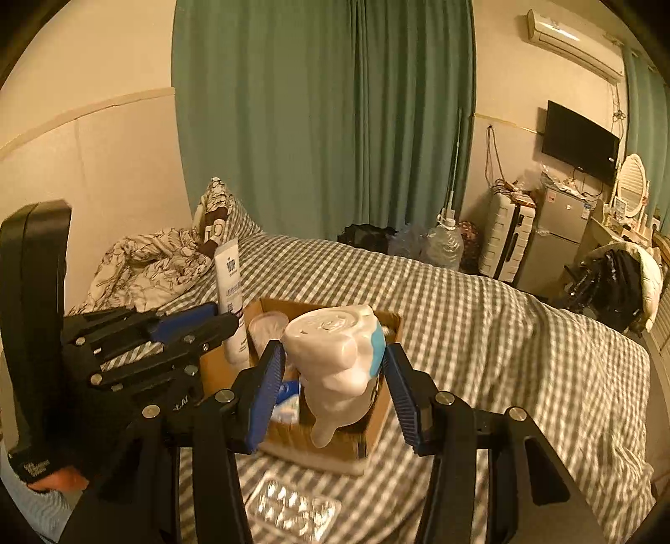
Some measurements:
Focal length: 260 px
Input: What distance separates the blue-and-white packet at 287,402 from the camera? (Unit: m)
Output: 0.292m
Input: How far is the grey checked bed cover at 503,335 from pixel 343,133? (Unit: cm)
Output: 181.2cm
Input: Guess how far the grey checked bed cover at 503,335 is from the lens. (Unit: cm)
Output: 37.7cm
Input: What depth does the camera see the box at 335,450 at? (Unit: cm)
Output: 19.3cm
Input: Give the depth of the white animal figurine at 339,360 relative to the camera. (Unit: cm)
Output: 10.2cm
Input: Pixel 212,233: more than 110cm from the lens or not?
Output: No
